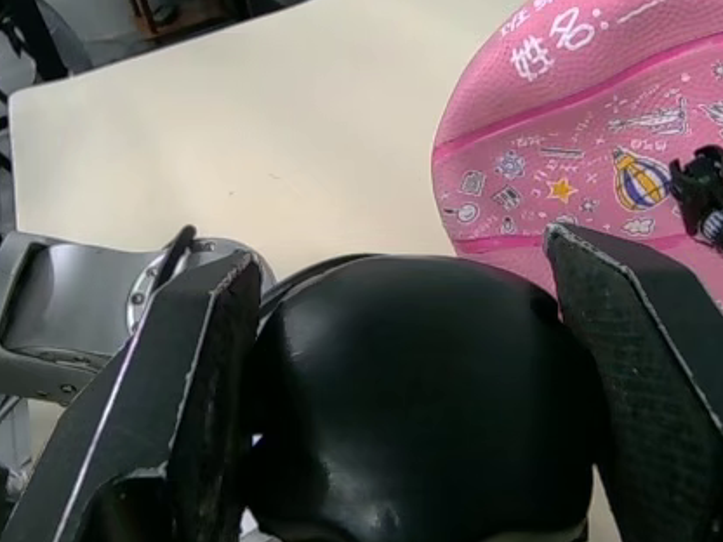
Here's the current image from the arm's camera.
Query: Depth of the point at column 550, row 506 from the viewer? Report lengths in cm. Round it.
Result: Its depth is about 7 centimetres.
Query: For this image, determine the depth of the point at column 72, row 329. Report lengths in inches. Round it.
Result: About 10 inches from the camera.
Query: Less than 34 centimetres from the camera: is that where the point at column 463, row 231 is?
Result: yes
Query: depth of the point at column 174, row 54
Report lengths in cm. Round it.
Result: It's roughly 71 centimetres from the lens.
